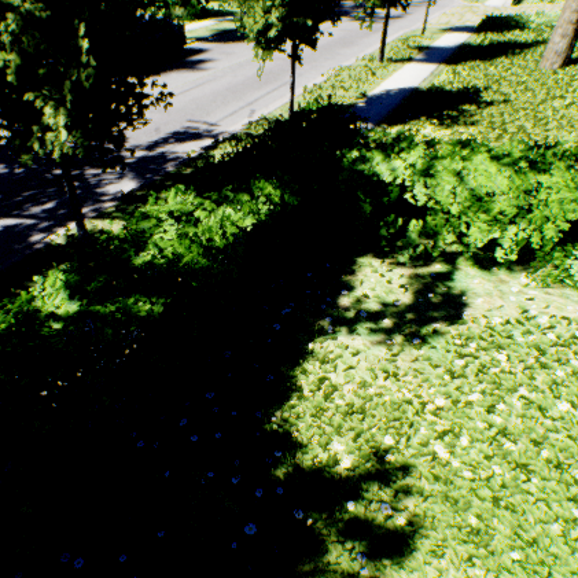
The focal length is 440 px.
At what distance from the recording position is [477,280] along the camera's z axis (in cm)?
628

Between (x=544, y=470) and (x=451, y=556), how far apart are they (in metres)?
1.21

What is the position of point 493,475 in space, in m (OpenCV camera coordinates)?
(1.73, 1.60, 4.01)

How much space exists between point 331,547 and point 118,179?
8.49 m

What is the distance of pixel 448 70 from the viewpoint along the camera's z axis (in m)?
17.1

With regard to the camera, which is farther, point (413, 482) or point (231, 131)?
point (231, 131)

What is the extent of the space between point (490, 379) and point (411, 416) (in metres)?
0.97

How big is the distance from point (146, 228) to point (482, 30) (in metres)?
25.6

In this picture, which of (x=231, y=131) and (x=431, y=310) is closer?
(x=431, y=310)

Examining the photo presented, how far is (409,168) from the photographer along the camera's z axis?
6053mm

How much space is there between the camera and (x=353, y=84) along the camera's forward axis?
15458mm

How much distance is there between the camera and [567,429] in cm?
435

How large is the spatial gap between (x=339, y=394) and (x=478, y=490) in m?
1.46

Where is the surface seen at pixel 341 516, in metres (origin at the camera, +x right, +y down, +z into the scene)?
(0.41, 1.87, 3.72)

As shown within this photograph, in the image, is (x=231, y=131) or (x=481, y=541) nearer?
(x=481, y=541)

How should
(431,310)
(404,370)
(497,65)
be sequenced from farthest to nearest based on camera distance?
1. (497,65)
2. (431,310)
3. (404,370)

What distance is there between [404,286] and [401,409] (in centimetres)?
220

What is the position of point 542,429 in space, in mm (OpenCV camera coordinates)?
(2347, 1305, 4417)

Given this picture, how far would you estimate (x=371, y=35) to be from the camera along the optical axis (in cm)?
2361

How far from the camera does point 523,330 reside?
542 centimetres

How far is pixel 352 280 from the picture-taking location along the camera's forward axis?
6531 mm

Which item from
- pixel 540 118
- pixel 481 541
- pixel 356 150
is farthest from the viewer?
pixel 540 118

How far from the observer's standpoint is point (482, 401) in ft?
15.2
